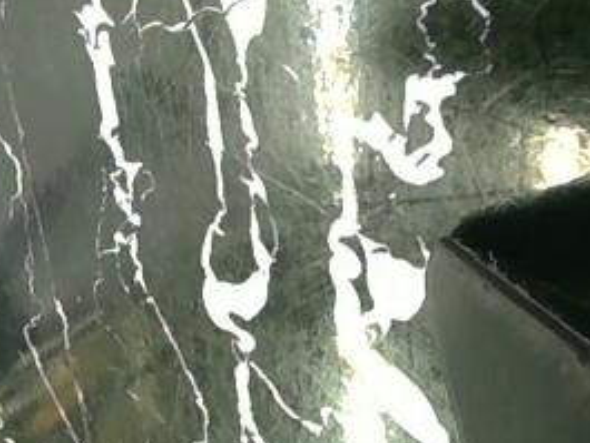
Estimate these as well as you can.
Input: Range to pixel (546, 5) (mm)?
Output: 125mm
Input: Along the viewing direction, how far away is pixel (401, 217) (mm)?
Output: 159mm
Input: Tell me the distance from the viewpoint to pixel (130, 70). Give it in mm.
Output: 191mm
Input: Which is at less depth: pixel (54, 303) or pixel (519, 36)?
Output: Pixel (519, 36)
